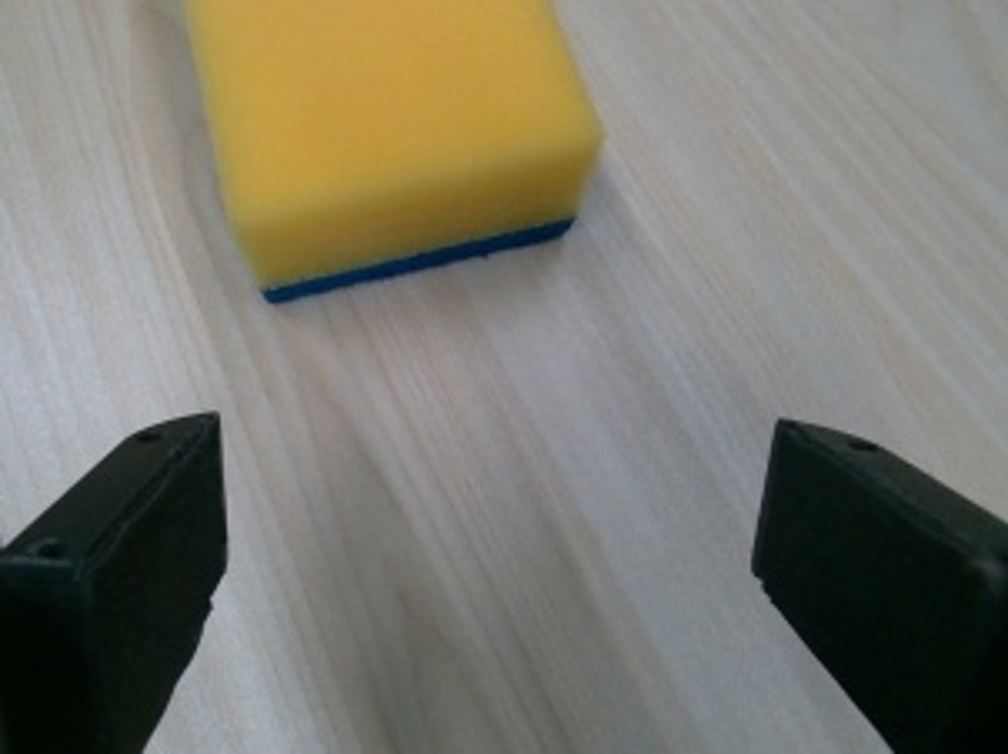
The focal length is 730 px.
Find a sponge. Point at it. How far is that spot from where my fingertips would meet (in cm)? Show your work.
Where the fingertips would meet: at (476, 442), depth ≈ 11.2 cm
Sponge: at (388, 128), depth ≈ 12.9 cm
Forward = object depth − fingertip depth = 12.9 − 11.2 = 1.7 cm
Right of the fingertips ≈ -1.4 cm
Down from the fingertips ≈ -5.5 cm
Distance = √(forward² + right² + down²) = √(1.7² + (-1.4)² + (-5.5)²) = 5.9 cm
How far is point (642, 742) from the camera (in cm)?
13.4
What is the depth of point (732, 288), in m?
0.157
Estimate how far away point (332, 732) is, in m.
0.134
